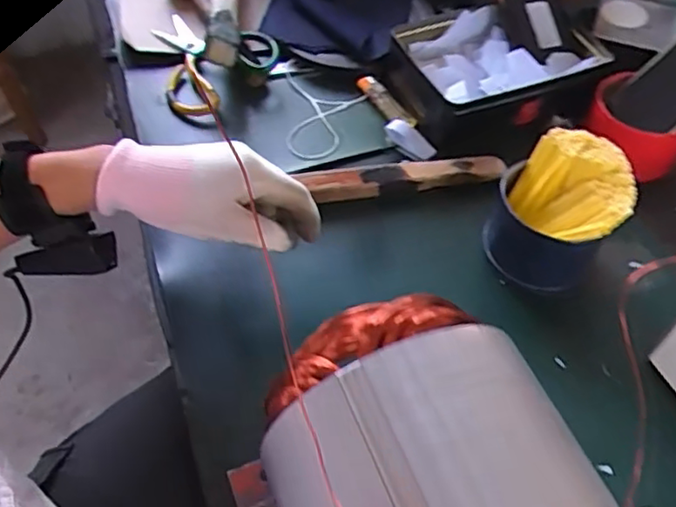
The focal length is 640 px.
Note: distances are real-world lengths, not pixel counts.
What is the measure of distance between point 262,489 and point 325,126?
0.411 meters

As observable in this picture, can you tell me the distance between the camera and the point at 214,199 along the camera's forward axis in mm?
441

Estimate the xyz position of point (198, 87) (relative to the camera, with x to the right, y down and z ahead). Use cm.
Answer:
(-16.2, -19.2, 73.9)

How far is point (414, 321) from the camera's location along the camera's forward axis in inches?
13.02

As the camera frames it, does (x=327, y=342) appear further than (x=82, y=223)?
No

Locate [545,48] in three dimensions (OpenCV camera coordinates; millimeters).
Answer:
(237, -234, 729)

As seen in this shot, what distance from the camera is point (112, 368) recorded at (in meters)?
1.368

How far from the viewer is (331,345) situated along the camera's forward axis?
335mm

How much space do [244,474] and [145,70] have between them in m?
0.524

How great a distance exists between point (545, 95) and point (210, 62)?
0.381 meters

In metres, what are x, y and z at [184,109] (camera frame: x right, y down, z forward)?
(-0.171, -0.161, 0.712)

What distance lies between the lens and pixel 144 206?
44.5cm

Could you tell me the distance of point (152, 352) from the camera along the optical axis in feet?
4.566

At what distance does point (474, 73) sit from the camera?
0.698 metres

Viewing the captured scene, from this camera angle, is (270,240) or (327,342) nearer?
(327,342)

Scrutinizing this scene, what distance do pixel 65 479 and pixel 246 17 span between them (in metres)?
0.653

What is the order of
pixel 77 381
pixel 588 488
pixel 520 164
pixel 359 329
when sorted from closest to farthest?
pixel 588 488 → pixel 359 329 → pixel 520 164 → pixel 77 381

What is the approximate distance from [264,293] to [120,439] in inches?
8.35

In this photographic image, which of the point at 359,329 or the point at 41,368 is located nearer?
the point at 359,329

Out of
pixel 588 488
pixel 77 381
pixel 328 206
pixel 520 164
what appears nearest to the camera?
pixel 588 488

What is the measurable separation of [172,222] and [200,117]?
0.289m

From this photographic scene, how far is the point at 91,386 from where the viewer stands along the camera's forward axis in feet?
4.405

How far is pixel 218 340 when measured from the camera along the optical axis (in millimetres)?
568
